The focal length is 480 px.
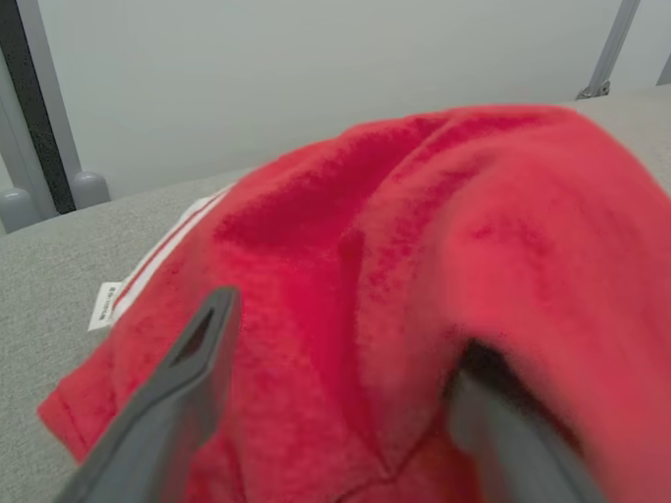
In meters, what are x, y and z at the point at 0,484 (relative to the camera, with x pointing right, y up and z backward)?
(-0.132, -0.092, -0.179)

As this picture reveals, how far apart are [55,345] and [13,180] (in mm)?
380

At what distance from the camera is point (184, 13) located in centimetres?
52.4

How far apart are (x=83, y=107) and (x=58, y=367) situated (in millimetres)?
392

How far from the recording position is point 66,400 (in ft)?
0.444

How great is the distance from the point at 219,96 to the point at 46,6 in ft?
0.652

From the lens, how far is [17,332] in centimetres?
23.9

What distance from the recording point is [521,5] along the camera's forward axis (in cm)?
80.1

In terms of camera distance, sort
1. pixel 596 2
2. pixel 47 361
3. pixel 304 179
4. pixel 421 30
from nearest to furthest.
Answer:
pixel 304 179 < pixel 47 361 < pixel 421 30 < pixel 596 2

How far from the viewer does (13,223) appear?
21.05 inches

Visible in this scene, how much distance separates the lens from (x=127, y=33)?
0.503 meters

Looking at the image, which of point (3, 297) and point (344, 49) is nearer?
point (3, 297)

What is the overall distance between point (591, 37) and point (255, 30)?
735mm

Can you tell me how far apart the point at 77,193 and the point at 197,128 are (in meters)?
0.161

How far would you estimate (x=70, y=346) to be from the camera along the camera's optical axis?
22.9cm

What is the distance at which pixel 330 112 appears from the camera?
707mm

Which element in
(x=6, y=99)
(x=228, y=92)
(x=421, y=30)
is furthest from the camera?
(x=421, y=30)

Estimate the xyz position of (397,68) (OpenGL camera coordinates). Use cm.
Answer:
(9.2, 27.4, -73.3)

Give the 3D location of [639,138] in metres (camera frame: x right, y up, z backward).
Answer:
(0.289, 0.108, -0.456)

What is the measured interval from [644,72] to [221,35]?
0.906 metres

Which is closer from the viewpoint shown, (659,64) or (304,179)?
(304,179)

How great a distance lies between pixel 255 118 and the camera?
0.646m

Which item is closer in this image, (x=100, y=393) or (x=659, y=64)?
(x=100, y=393)
